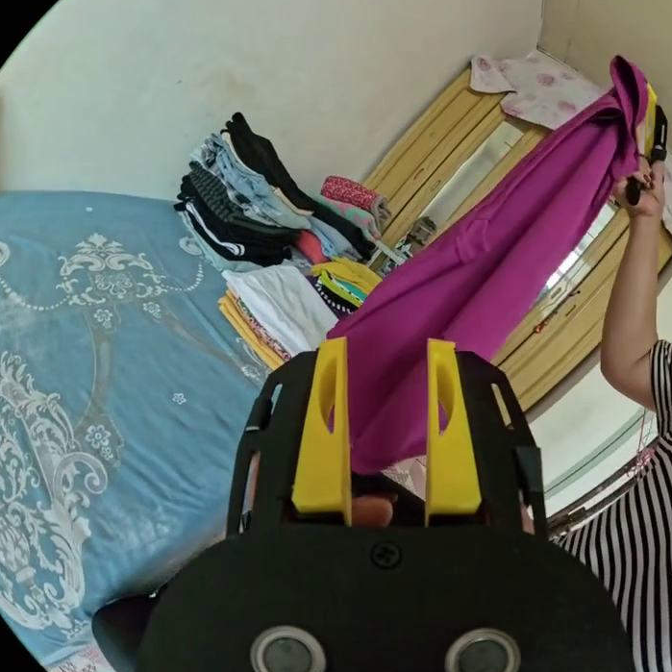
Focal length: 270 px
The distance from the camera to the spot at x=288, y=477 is 6.8 centimetres.
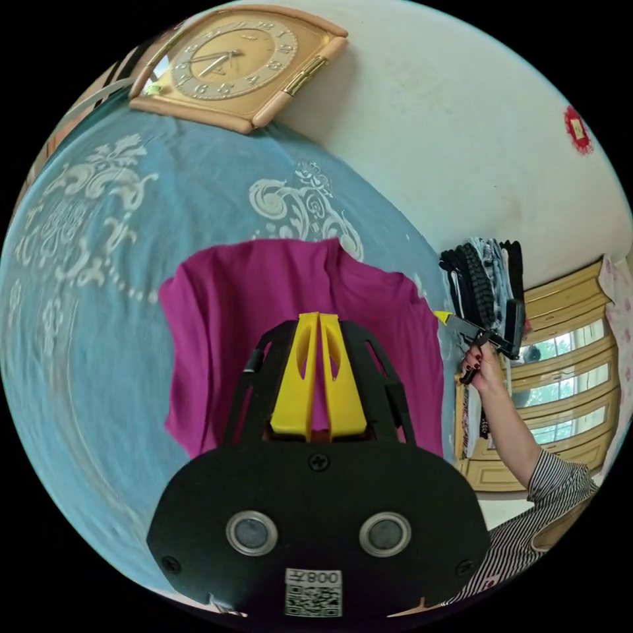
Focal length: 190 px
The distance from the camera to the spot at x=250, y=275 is 21.7 centimetres.
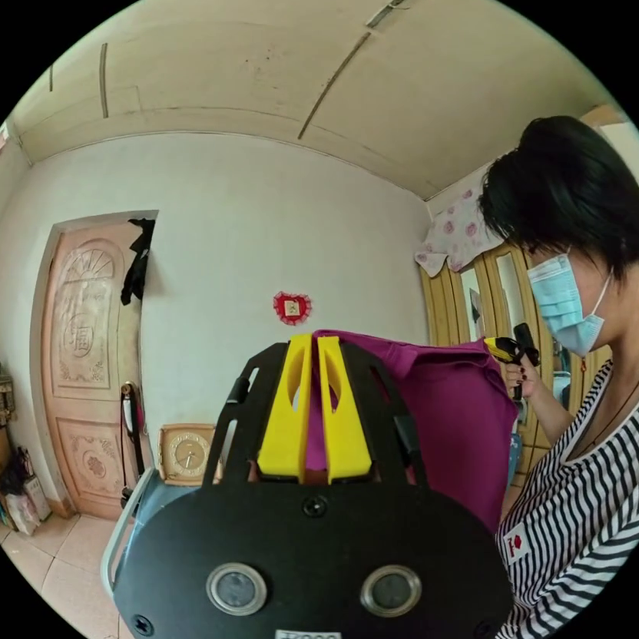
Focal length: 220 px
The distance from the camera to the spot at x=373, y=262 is 223.4 centimetres.
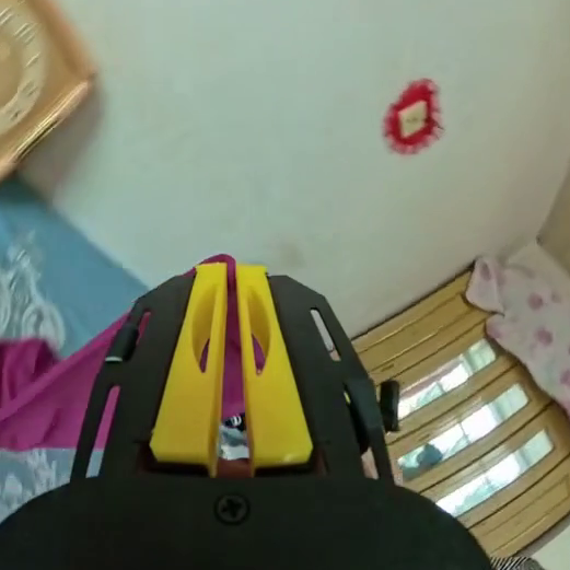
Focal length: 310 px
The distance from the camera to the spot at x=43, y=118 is 46.5 centimetres.
